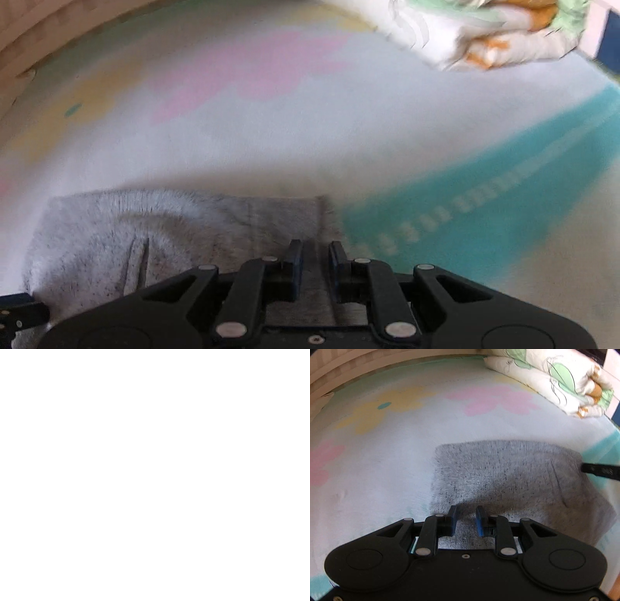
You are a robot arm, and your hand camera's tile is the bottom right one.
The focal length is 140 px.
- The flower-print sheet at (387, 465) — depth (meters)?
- Maybe 0.251 meters.
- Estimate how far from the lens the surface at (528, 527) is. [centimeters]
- Maybe 8.1 centimeters.
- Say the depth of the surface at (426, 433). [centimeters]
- It's 31.2 centimeters away.
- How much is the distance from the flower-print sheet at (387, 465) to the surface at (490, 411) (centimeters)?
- Around 30.2 centimeters, point to point.
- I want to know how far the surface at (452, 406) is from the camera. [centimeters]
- Looks like 39.1 centimeters.
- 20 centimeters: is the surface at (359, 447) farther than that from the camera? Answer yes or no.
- yes
